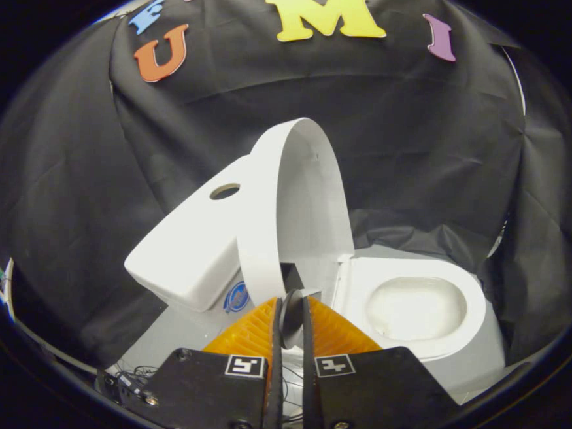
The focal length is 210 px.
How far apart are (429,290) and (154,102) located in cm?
132.2

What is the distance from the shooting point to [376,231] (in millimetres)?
1105

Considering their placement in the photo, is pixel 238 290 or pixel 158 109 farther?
pixel 158 109

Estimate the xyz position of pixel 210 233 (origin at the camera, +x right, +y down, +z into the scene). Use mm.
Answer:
(-81, 24, 216)

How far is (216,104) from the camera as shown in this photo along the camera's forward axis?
72.4cm

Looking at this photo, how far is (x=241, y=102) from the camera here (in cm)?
71.6

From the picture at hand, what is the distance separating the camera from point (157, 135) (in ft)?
2.722

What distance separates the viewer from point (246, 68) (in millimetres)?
596

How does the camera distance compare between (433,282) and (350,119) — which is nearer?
(433,282)

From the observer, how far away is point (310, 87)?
646 millimetres

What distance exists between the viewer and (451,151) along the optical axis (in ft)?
2.189

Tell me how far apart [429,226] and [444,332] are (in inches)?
30.95

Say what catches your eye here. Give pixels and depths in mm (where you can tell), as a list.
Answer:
- seat [459, 291]: 355 mm
- open bowl [417, 308]: 425 mm
- toilet lid [295, 206]
- white tank [191, 246]: 200 mm

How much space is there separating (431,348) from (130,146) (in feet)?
4.649

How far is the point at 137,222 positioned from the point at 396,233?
4.672 feet

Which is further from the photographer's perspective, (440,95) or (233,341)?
(440,95)

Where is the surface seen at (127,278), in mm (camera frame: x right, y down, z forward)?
(-859, 391, 832)

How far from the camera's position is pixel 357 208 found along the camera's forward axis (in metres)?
1.031
